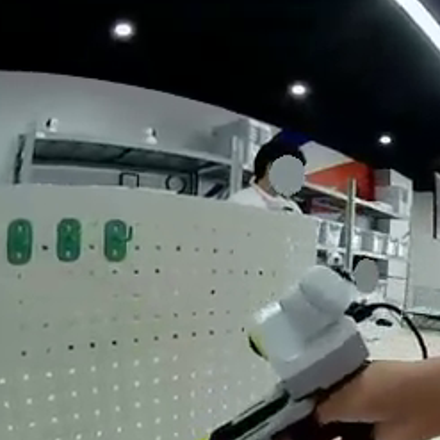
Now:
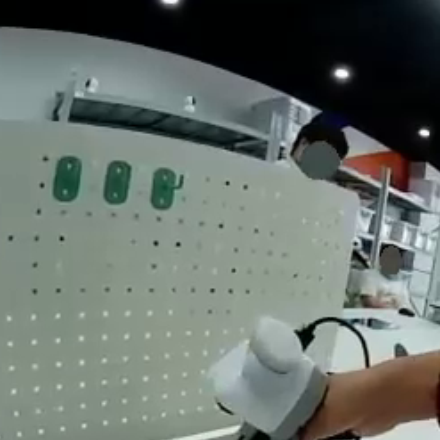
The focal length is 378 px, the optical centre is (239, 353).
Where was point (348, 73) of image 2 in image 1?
[305, 90]
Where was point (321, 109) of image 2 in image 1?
[281, 127]
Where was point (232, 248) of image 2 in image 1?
[192, 291]
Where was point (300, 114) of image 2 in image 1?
[260, 135]
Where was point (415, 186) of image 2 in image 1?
[382, 193]
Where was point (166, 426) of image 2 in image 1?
out of view
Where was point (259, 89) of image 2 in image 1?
[218, 114]
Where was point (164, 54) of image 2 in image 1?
[122, 87]
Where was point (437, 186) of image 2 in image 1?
[403, 191]
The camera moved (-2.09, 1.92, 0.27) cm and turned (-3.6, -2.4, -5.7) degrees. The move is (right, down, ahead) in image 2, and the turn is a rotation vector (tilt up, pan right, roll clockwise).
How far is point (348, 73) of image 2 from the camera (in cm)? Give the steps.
Match in image 1: (305, 90)
Lens distortion: too large to triangulate
Depth ≈ 287.7 cm
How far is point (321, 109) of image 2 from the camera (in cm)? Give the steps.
Match in image 1: (281, 127)
Lens distortion: too large to triangulate
Depth ≈ 337.2 cm
